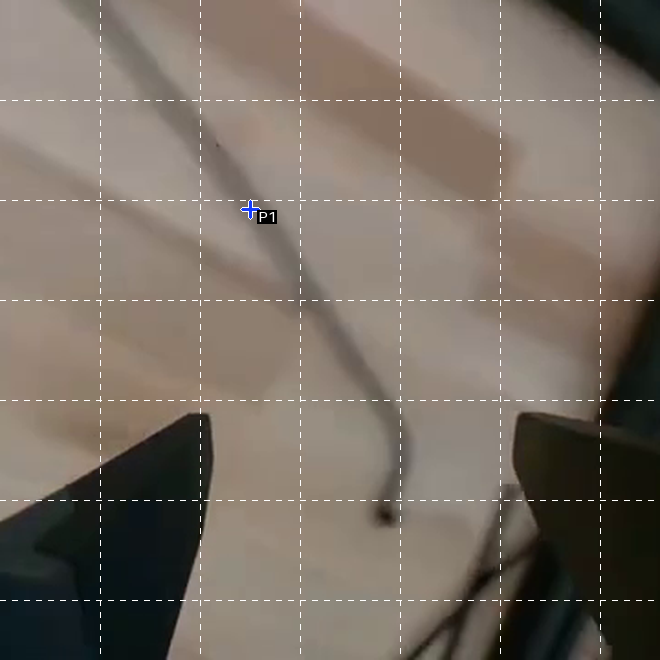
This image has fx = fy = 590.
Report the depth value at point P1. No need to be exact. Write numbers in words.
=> twenty centimetres
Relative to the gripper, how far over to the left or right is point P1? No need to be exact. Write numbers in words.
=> left: three centimetres
